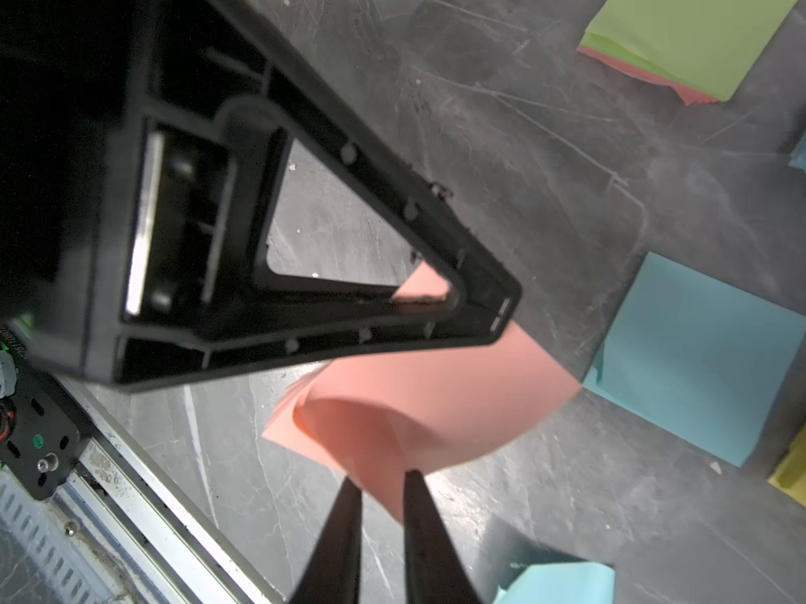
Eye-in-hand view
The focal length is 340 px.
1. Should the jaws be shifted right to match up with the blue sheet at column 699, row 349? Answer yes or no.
Yes
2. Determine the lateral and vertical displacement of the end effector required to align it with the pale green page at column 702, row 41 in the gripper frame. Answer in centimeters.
To line the gripper up with the pale green page at column 702, row 41 in its own frame, it should move 16.2 cm right and 11.9 cm up.
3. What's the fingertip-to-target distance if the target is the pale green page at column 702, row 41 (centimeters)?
Around 24.7 cm to the pale green page at column 702, row 41.
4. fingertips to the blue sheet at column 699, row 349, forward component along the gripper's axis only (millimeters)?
That'd be 85 mm.
